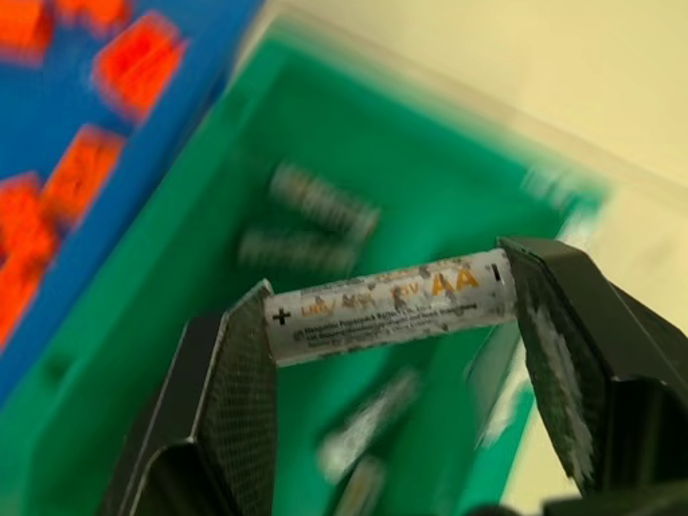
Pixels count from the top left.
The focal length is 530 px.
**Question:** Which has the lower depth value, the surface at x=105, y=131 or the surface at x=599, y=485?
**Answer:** Looks like the surface at x=599, y=485.

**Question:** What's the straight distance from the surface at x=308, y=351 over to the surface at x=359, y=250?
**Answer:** The distance is about 13.2 cm.

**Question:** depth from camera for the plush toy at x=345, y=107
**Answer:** This image doesn't seem to have a plush toy in it.

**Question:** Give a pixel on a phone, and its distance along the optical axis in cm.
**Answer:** The camera can't see the phone from here.

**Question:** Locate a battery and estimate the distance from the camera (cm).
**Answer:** x=386, y=307, 10.3 cm

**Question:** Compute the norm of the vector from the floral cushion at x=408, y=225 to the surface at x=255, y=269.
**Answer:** This image doesn't seem to have a floral cushion in it.

